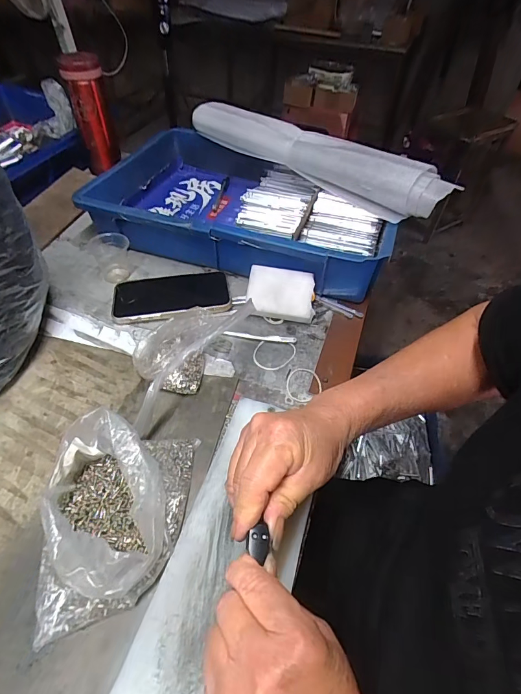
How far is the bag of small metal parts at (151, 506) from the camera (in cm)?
29.6
